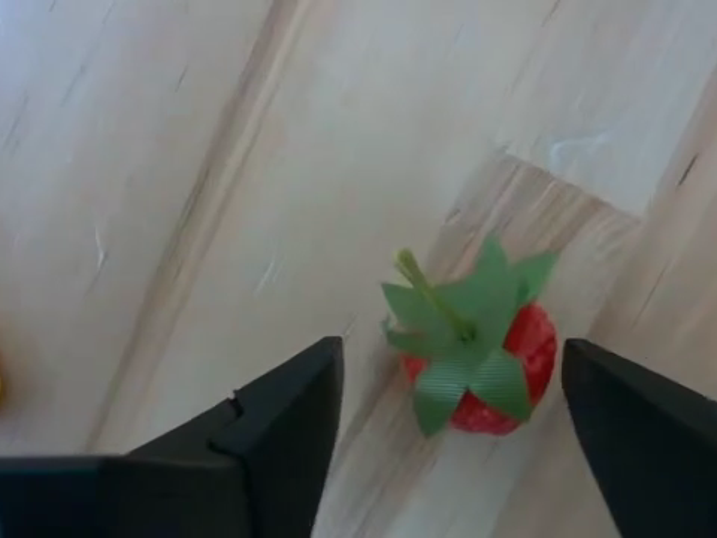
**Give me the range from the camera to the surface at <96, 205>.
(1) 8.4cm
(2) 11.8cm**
(2) 11.8cm

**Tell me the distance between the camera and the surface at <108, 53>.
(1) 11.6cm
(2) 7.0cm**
(1) 11.6cm

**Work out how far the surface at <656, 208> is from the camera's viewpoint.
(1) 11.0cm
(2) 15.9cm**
(1) 11.0cm

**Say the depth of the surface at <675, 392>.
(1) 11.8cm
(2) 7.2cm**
(2) 7.2cm

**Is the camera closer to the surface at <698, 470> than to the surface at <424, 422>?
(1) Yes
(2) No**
(1) Yes

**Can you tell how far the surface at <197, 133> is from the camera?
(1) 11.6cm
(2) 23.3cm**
(1) 11.6cm

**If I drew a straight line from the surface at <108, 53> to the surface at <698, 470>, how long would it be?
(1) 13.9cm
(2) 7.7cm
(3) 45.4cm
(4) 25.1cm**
(1) 13.9cm

